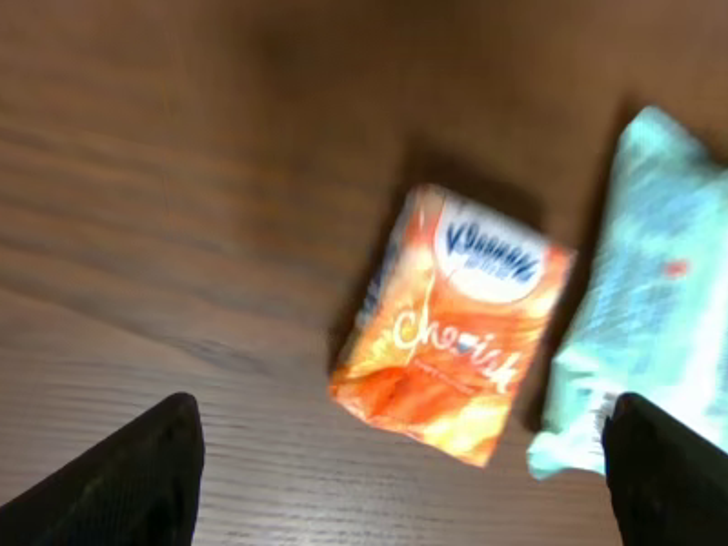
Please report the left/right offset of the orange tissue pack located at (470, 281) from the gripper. right by 0.9 inches
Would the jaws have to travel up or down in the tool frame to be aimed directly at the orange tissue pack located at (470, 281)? down
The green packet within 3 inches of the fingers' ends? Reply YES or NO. NO
